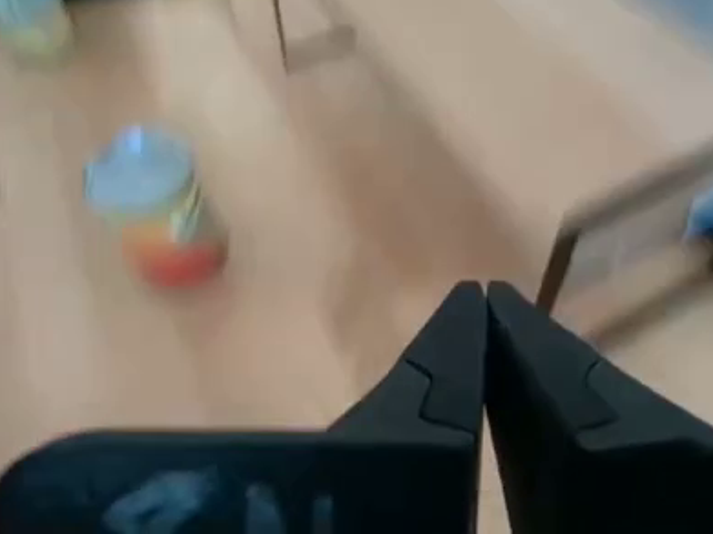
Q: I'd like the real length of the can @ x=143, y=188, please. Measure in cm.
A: ~11.5 cm
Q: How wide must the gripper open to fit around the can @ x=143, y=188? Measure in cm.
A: ~5.9 cm
